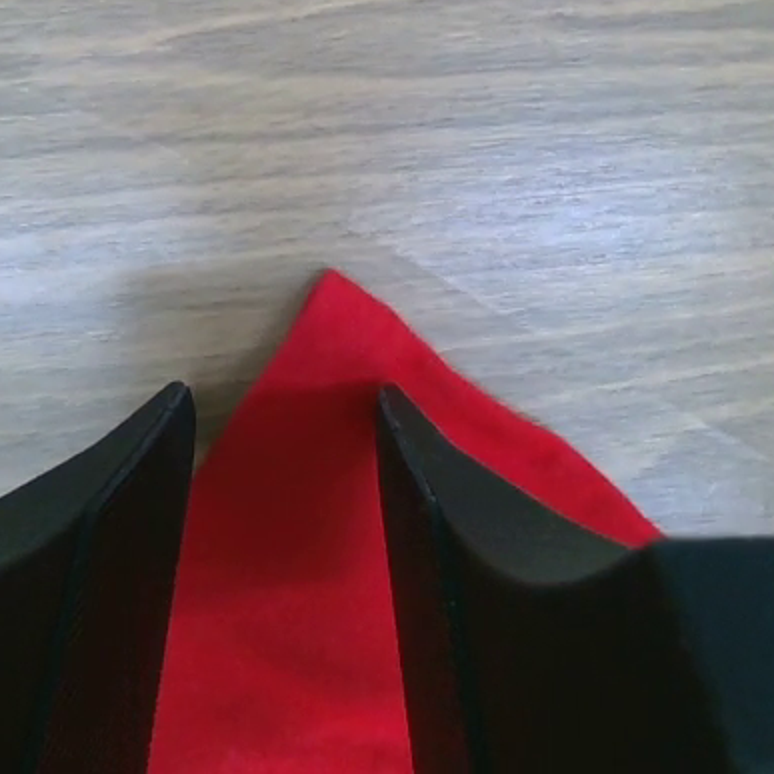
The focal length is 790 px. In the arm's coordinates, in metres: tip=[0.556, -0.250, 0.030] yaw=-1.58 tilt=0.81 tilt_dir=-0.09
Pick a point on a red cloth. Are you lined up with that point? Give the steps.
Red cloth: pixel (283, 679)
Spot straight below the gripper: (278, 398)
Offset right in the image ≈ 0.001 m
Offset up in the image ≈ -0.059 m
Image right, in the arm's axes = (cos(yaw), sin(yaw)) = (cos(-1.58), sin(-1.58)) = (-0.009, -1.000)
Image up, in the arm's axes = (-sin(yaw), cos(yaw)) = (1.000, -0.009)
Move = offset right · image right + offset up · image up = 0.001 · (-0.009, -1.000) + (-0.059) · (1.000, -0.009) = (-0.059, 0.000) m
New position = tip + move = (0.556, -0.250) + (-0.059, 0.000) = (0.497, -0.250) m
Length of the move = √((-0.059)² + 0.000²) = 0.059 m
Lined up (within 0.02 m)? 0.059 ≥ 0.02, so no
